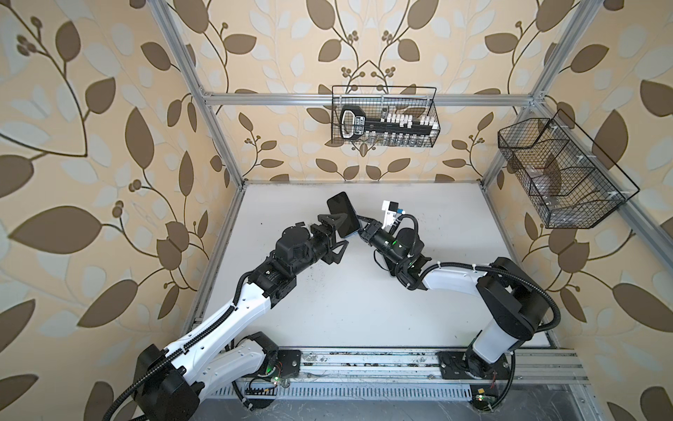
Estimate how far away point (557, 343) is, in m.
0.834
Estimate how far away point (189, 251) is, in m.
0.896
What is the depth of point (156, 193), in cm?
74.2
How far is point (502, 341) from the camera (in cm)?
54.8
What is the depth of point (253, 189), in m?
1.229
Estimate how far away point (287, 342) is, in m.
0.822
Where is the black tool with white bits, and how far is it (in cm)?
(392, 128), 83.9 cm
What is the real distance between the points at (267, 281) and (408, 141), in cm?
64.7
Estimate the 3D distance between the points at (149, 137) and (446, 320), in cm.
104.4
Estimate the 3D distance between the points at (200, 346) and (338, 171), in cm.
90.8
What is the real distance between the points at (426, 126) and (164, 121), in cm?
81.1
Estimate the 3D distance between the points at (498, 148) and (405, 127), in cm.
36.0
